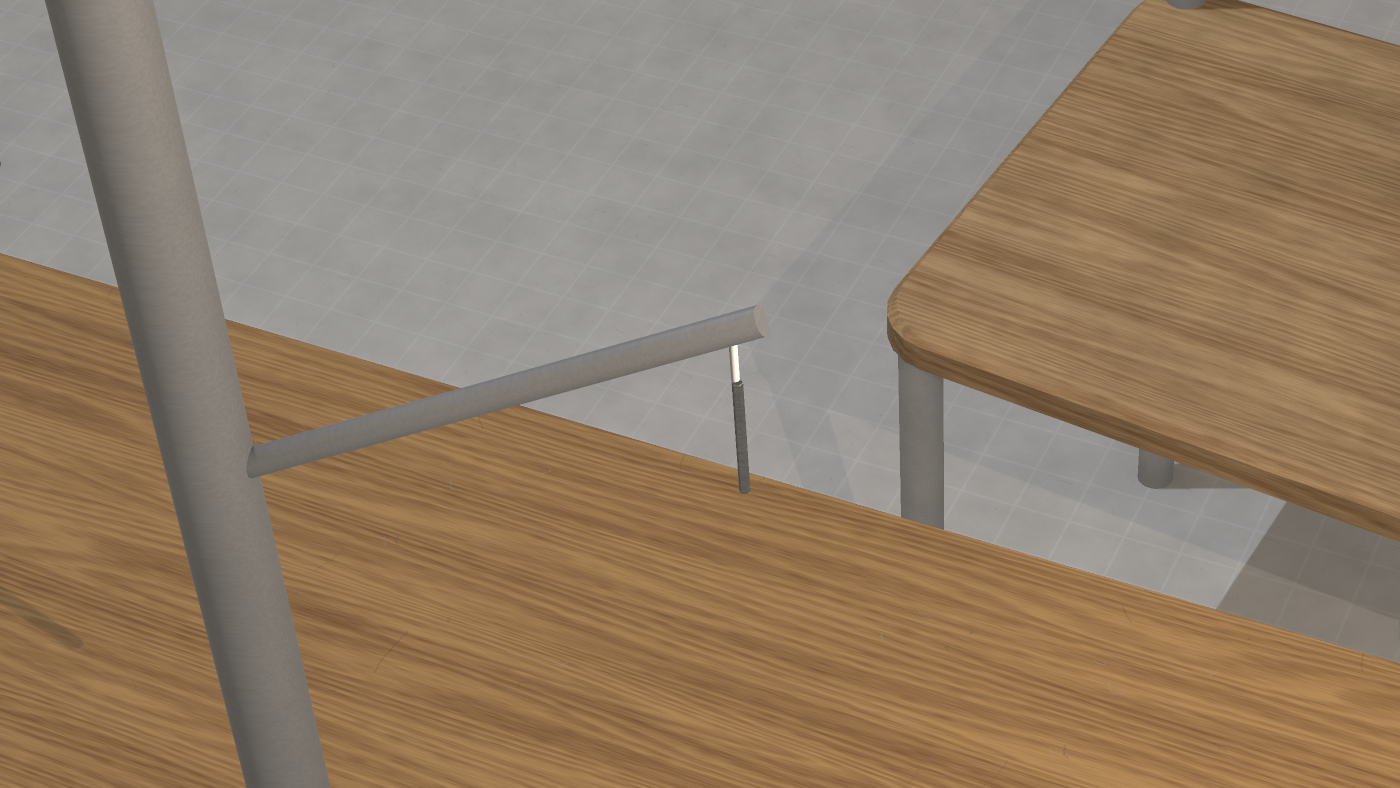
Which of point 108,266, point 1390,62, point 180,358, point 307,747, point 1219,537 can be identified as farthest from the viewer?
point 108,266

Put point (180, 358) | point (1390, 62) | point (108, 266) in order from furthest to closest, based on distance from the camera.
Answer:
1. point (108, 266)
2. point (1390, 62)
3. point (180, 358)

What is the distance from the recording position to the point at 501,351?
2463 mm

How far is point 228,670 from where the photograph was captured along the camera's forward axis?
0.867 m

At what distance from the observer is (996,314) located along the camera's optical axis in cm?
176.1

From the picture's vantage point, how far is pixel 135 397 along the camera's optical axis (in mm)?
1292

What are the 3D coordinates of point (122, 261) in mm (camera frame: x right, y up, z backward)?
(-152, 35, -761)

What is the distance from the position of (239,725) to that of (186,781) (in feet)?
0.821

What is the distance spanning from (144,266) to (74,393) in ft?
1.822

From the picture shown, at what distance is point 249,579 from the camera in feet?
2.759

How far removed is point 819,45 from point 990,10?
172mm

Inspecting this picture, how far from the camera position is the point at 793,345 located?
2446 mm

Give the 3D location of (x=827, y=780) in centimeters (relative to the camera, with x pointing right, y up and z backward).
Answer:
(4.9, -14.8, -110.5)

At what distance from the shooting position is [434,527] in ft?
4.002

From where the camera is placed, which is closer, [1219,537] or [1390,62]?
[1390,62]

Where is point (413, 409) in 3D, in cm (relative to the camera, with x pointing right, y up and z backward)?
(-7.9, -0.4, -79.5)

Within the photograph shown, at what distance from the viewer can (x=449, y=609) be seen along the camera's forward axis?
118.4 centimetres

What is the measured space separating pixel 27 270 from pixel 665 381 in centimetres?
109.8

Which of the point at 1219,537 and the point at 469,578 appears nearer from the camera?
the point at 469,578

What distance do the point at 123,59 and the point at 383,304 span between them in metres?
1.808

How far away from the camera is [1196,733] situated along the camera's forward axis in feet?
3.645

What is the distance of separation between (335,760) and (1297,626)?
1.205m
